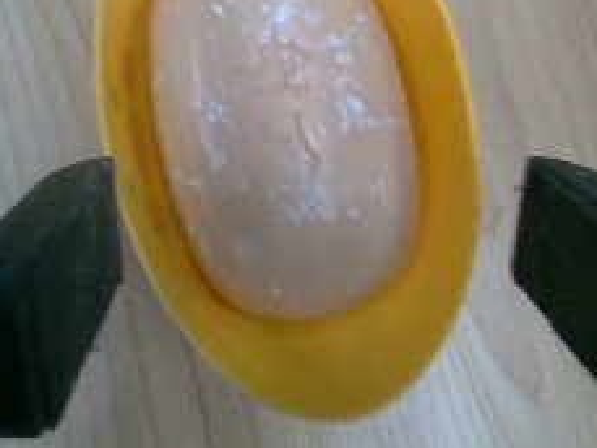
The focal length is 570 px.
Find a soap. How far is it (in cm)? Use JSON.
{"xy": [288, 121], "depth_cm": 13.1}
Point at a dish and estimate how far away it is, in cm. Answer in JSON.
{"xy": [452, 175], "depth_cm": 13.2}
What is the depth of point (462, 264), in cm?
12.4
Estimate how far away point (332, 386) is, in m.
0.122
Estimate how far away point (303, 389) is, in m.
0.122
